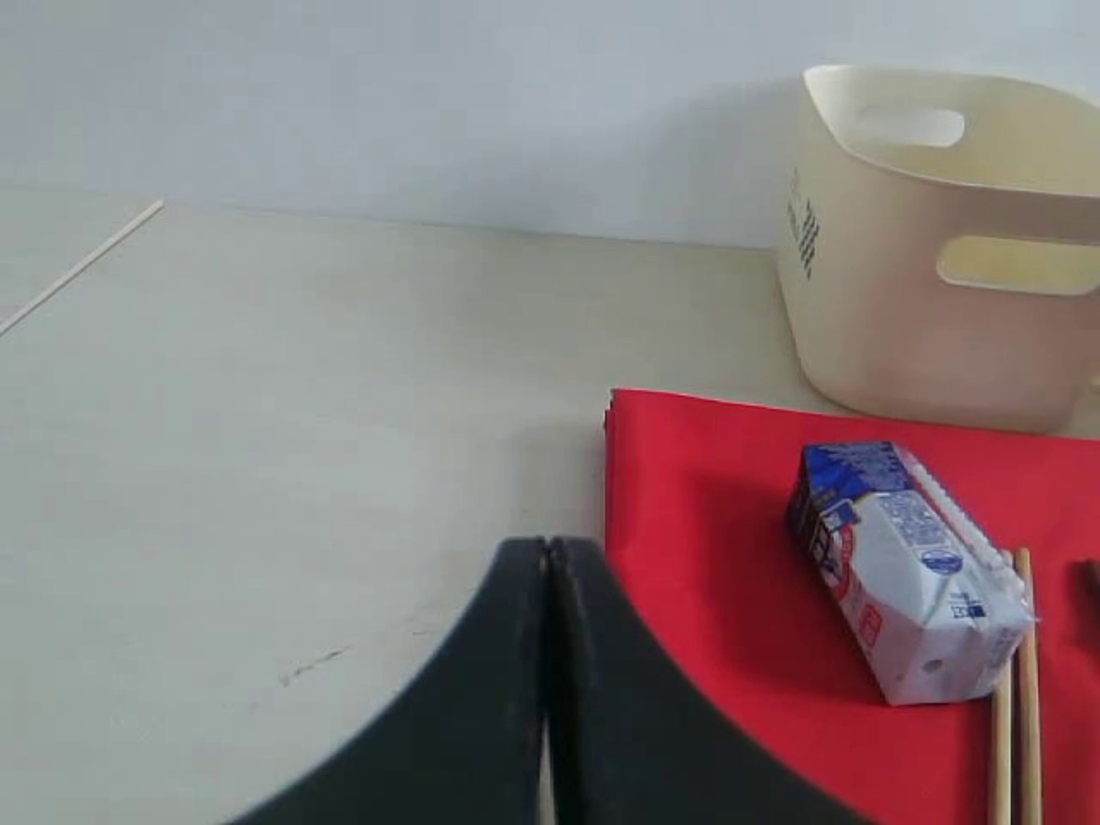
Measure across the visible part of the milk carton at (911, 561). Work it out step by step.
Physical span ≈ 5.9 cm
Edges: (839, 602), (974, 526)
Apparent span = √((974 - 839)² + (602 - 526)²) = 155 px
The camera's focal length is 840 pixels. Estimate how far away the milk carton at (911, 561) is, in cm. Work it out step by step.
Distance = focal length · physical span / apparent span = 840 · 5.9 / 155 = 32.0 cm
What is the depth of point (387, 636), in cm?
34.4
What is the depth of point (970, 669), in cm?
30.8
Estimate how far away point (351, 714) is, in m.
0.314
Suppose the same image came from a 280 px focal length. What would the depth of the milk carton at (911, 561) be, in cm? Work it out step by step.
Distance = focal length · physical span / apparent span = 280 · 5.9 / 155 = 10.7 cm
